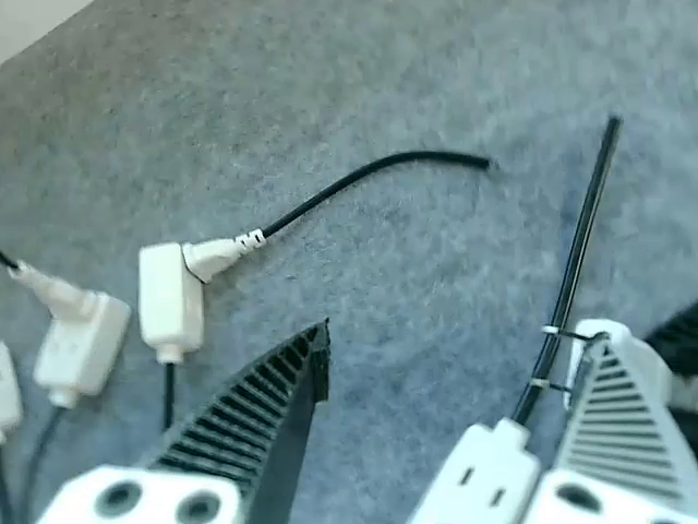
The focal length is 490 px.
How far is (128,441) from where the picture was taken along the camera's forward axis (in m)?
0.260

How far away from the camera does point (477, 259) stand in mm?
236

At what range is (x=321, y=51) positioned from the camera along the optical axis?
34.2cm

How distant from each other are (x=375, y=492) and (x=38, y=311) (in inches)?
9.90

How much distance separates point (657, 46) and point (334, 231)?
0.191 meters

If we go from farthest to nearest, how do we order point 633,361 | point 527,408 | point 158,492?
point 527,408
point 633,361
point 158,492

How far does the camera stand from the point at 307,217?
283 mm

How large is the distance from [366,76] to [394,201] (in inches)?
3.90

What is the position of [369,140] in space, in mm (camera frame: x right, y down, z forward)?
(14, -74, 291)

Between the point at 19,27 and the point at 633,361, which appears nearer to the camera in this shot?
the point at 633,361

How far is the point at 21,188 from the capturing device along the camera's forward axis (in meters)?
0.383

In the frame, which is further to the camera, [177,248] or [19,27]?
[19,27]

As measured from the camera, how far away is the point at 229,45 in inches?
14.91

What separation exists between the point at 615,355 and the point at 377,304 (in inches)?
5.57

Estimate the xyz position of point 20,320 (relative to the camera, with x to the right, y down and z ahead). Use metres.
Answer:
(-0.214, 0.036, 0.326)

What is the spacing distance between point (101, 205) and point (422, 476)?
28.0 cm

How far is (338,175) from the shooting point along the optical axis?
0.288 meters

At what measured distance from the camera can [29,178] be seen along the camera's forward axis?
385mm

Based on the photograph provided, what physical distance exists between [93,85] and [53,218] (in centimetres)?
13.1

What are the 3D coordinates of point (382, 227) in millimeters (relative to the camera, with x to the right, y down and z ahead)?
(20, -20, 262)

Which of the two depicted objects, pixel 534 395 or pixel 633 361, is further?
pixel 534 395

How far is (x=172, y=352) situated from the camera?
250mm

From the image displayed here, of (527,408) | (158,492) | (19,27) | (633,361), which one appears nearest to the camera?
(158,492)
